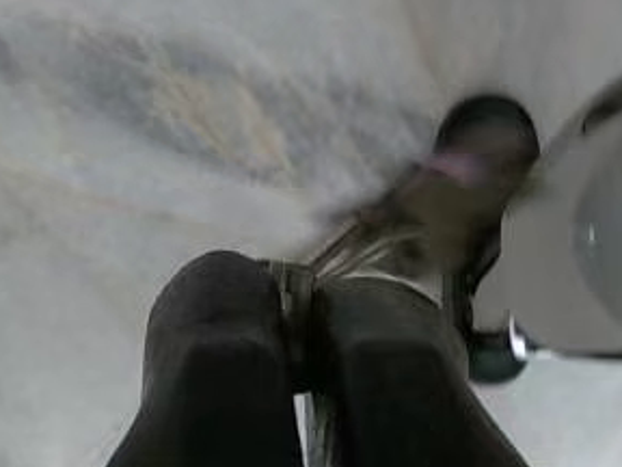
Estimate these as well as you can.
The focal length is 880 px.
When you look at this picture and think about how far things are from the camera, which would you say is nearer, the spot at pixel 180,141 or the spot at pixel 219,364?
The spot at pixel 219,364, by the look of it.
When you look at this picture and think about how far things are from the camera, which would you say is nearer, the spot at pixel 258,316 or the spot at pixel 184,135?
The spot at pixel 258,316, by the look of it.
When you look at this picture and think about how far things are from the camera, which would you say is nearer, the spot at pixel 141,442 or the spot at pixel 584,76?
The spot at pixel 141,442, by the look of it.
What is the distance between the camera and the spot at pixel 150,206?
606 millimetres, roughly.
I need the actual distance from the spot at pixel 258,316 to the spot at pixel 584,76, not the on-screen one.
It's about 555 millimetres.
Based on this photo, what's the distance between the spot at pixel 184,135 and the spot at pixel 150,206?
~56 millimetres
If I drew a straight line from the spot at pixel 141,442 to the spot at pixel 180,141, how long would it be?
About 542 millimetres, straight-line.
